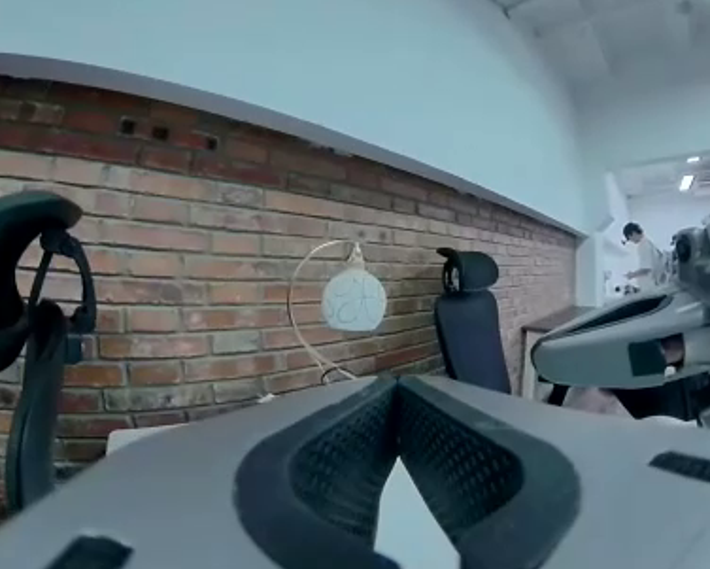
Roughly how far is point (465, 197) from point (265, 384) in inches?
41.24

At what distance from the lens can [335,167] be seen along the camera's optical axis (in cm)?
78.4

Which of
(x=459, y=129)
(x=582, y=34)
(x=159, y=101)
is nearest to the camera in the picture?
(x=159, y=101)

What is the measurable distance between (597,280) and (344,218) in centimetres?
268.5

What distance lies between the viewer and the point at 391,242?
923 mm

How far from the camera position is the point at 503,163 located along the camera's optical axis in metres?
1.10

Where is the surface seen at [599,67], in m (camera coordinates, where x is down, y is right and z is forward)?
(-2.074, 2.361, 1.644)

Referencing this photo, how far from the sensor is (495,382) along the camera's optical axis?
3.022 feet

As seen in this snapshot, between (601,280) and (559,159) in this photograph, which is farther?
(601,280)

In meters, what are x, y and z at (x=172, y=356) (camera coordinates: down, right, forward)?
(0.167, -0.403, 0.593)

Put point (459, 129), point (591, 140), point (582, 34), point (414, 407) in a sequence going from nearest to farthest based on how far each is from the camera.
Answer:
1. point (414, 407)
2. point (459, 129)
3. point (582, 34)
4. point (591, 140)

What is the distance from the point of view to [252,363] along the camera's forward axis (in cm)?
69.5

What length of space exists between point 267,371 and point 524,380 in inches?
61.72

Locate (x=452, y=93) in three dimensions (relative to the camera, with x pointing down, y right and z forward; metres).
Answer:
(-0.712, 0.352, 0.870)

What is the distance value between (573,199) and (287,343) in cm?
234.1

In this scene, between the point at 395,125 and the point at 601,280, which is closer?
the point at 395,125

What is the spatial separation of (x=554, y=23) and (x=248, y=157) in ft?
8.64

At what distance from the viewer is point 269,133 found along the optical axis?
2.186ft

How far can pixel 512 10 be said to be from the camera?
1121 mm

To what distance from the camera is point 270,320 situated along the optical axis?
718 millimetres

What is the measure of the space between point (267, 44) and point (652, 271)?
3.76 metres

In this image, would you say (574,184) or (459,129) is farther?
(574,184)

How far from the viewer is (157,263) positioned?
565 millimetres
